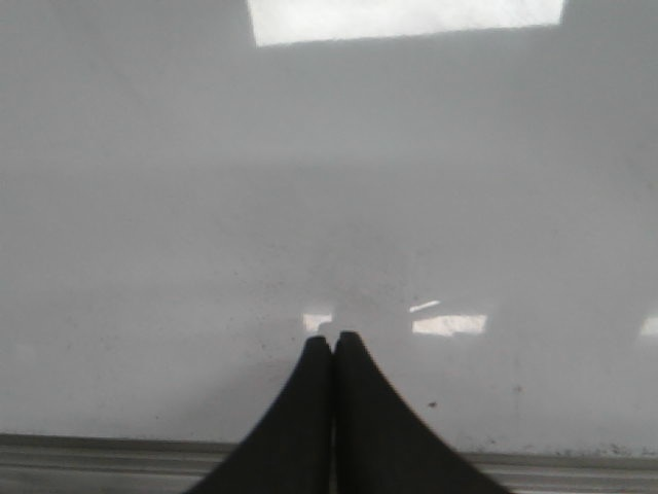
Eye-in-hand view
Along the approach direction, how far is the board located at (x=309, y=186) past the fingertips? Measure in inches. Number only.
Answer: 1.7
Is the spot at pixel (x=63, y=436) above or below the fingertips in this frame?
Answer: Below.
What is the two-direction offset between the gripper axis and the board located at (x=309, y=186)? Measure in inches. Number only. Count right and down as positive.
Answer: [-0.3, -1.3]
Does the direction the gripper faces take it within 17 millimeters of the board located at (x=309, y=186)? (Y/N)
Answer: N.
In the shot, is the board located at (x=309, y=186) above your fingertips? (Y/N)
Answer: Y.
